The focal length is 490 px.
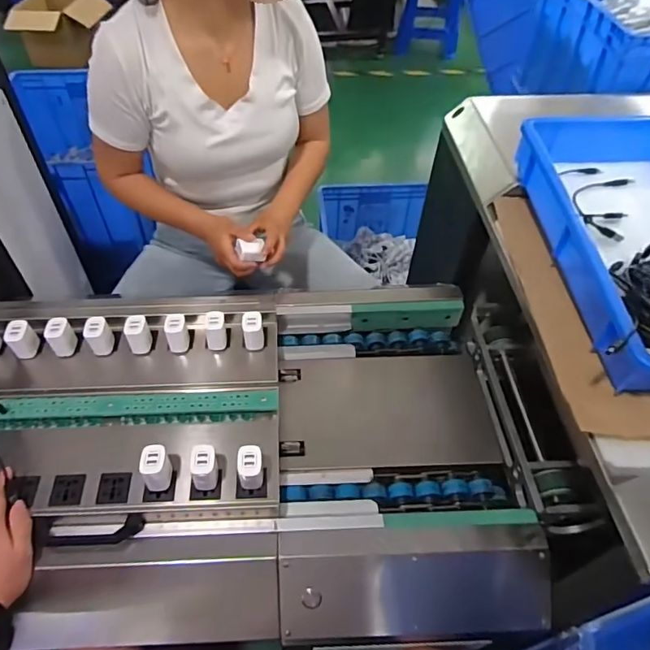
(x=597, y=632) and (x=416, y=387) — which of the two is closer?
(x=597, y=632)

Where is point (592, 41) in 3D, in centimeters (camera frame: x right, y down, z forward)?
(55.7, -58.8, 110.0)

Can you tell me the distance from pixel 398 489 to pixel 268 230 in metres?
0.48

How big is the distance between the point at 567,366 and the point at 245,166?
66.5cm

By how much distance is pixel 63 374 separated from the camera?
76.3 centimetres

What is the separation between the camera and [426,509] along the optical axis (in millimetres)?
673

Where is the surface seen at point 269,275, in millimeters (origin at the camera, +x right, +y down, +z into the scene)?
(-127, -108, 1109)

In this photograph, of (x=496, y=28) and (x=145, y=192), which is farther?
(x=496, y=28)

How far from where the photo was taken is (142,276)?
1063 mm

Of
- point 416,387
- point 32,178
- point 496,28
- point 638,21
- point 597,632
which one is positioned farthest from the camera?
point 496,28

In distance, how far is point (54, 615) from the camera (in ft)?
1.91

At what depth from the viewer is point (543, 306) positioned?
0.63m

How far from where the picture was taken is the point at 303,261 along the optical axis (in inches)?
42.46

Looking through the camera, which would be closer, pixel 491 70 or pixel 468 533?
pixel 468 533

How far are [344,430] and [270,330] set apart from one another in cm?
21.0

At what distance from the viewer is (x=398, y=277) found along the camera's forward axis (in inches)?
68.10

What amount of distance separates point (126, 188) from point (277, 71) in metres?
0.33

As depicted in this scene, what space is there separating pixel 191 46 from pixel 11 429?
0.63 meters

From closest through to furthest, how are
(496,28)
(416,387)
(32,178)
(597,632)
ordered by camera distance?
1. (597,632)
2. (416,387)
3. (32,178)
4. (496,28)

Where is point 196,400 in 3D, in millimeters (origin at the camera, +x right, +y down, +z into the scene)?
(-189, 111, 701)

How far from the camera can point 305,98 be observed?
0.93m

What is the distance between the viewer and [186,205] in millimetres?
884

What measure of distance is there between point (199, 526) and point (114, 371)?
0.30 meters
